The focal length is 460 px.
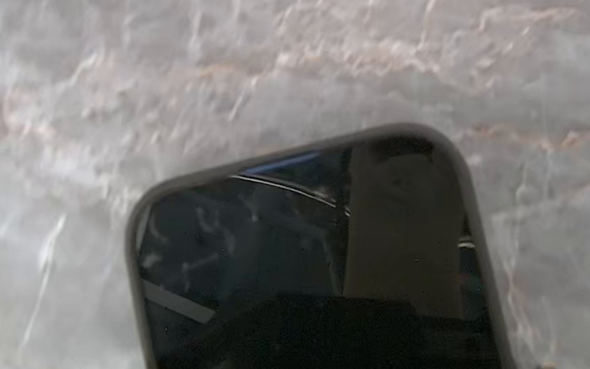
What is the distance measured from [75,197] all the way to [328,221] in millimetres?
60

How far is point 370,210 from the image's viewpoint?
4.09 inches

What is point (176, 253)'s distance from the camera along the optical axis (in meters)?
0.11

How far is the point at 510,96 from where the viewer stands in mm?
97

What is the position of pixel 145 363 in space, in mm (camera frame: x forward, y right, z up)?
(114, -34, -38)

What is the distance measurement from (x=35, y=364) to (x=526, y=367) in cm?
11.3

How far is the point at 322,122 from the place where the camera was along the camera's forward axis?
104 mm

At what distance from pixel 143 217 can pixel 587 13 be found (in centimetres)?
10.9

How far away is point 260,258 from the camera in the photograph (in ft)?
0.36

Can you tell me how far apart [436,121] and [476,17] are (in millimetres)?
24

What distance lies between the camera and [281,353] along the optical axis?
0.357ft

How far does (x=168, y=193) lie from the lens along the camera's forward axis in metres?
0.11

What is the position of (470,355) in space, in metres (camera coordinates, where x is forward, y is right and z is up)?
(0.101, 0.039, -0.035)

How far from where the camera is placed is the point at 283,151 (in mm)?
106
